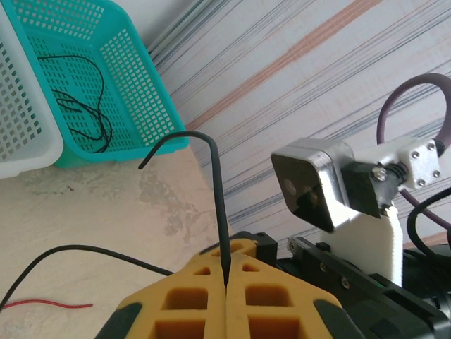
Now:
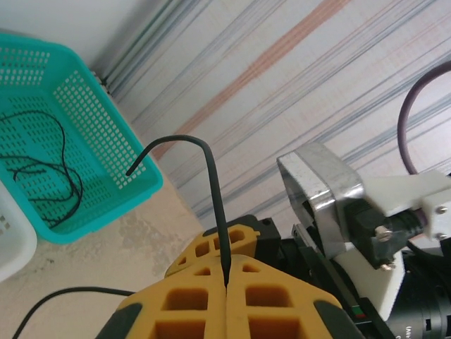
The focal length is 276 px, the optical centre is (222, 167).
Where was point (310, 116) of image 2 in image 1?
[346, 103]
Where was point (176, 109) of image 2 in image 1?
[211, 88]
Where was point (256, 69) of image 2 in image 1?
[295, 52]
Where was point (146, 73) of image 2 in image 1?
[188, 50]
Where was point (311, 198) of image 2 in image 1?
moved
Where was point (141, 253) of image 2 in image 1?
[156, 210]
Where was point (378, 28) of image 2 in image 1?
[430, 15]
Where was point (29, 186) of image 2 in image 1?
[64, 119]
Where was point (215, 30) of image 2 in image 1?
[261, 12]
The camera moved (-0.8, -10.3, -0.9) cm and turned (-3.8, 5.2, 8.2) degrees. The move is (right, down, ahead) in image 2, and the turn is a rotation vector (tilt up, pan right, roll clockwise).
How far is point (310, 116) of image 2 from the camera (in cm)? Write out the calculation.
Match in image 1: (346, 103)
Lens distortion: small
Without the rotation = (346, 103) rotated by (3.8, -5.2, -8.2) degrees = (308, 71)
Parallax in y = 71 − 116 = -45 px
Pixels from centre = 71 − 167 = -96 px
Depth = (focal length × move down − pixels from centre × move ahead) ÷ parallax = (276 × (-10.3) − (-96) × (-0.9)) ÷ (-45) = (-2842.8 − 86.4) ÷ (-45) = -2929.2 ÷ (-45) = 65.1 cm
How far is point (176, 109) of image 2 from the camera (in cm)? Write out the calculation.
Match in image 1: (211, 88)
Lens distortion: small
Without the rotation = (211, 88) rotated by (3.8, -5.2, -8.2) degrees = (172, 71)
Parallax in y = 71 − 109 = -38 px
Pixels from centre = 71 − 167 = -96 px
Depth = (focal length × move down − pixels from centre × move ahead) ÷ parallax = (276 × (-10.3) − (-96) × (-0.9)) ÷ (-38) = (-2842.8 − 86.4) ÷ (-38) = -2929.2 ÷ (-38) = 77.1 cm
